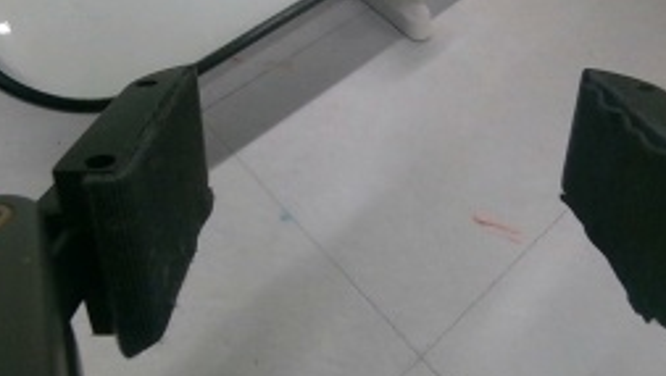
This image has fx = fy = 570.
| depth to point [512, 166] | 0.165 m. |
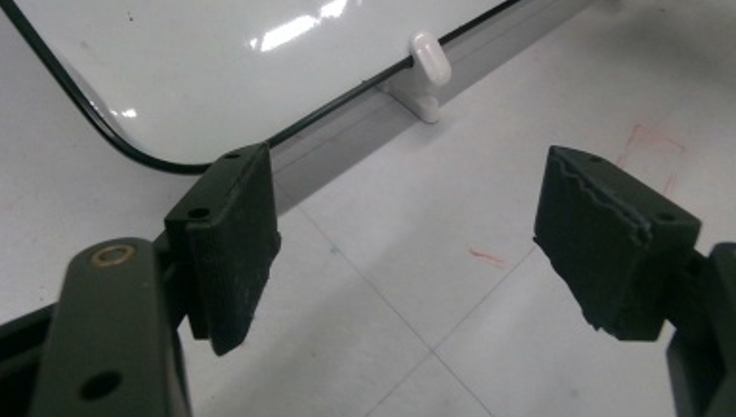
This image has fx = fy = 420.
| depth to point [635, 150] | 0.189 m. |
